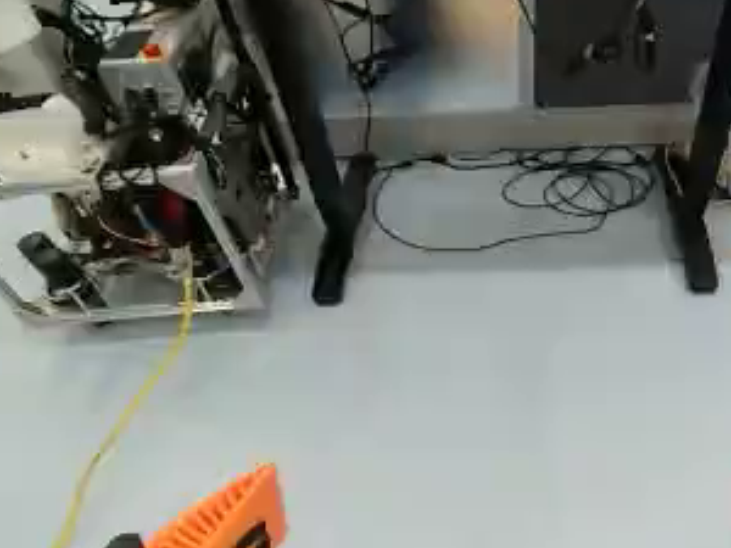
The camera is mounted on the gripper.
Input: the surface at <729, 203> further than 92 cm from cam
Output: Yes
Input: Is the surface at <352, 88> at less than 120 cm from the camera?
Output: No
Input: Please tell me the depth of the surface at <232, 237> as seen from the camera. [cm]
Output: 125.0 cm
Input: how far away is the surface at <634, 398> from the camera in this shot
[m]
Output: 1.068 m
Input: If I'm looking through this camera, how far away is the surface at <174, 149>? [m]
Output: 1.203 m
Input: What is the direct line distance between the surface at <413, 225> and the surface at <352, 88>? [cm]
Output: 37.3 cm
